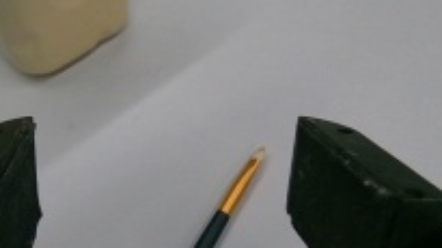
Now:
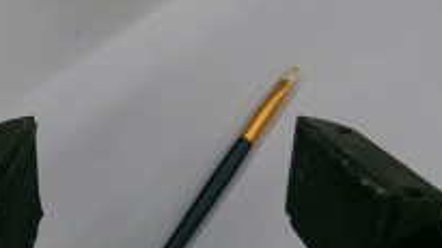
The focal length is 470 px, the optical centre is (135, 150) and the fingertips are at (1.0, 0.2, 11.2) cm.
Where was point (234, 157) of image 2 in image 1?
[214, 227]
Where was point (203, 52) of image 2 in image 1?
[181, 138]
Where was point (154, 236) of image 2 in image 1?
out of view
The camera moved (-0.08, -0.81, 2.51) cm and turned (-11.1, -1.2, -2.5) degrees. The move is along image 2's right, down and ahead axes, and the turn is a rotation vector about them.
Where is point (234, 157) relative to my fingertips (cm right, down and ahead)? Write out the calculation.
In image 1: (214, 227)
Lens distortion: small
Without the rotation = (214, 227) rotated by (11.1, 1.2, 2.5) degrees = (222, 139)
Disparity in y = 139 − 157 = -18 px
Pixels from centre = 139 − 150 = -11 px
Depth = (focal length × move down − pixels from centre × move ahead) / disparity = (470 × (-0.81) − (-11) × 2.51) / (-18) = (-380.7 − (-27.61)) / (-18) = -353.09 / (-18) = 19.6 cm
Right of the camera = (x − centre x) × depth / focal length = (234 − 135) × 19.6 / 470 = 4.1 cm
Down from the camera = (y − centre y) × depth / focal length = (157 − 150) × 19.6 / 470 = 0.3 cm
Offset = (right, down, depth) − fingertips = (4.1, 0.3, 19.6) − (1.0, 0.2, 11.2) = (3.1, 0.1, 8.4) cm
Would closing now pinch that exact spot? no
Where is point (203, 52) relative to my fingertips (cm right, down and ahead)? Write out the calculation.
In image 1: (181, 138)
Lens distortion: small
Without the rotation = (181, 138) rotated by (11.1, 1.2, 2.5) degrees = (195, 47)
Disparity in x = 195 − 203 = -8 px, too small to triangulate
Depth ≈ 22.7 cm
Right of the camera = (x − centre x) × depth / focal length = (203 − 135) × 22.7 / 470 = 3.3 cm
Down from the camera = (y − centre y) × depth / focal length = (52 − 150) × 22.7 / 470 = -4.7 cm
Offset = (right, down, depth) − fingertips = (3.3, -4.7, 22.7) − (1.0, 0.2, 11.2) = (2.3, -4.9, 11.5) cm
Would closing now pinch that exact spot? no
